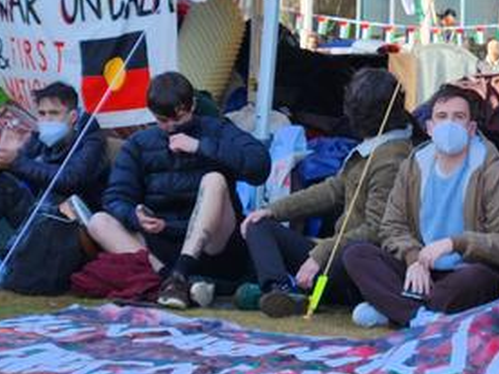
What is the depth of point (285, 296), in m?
7.691
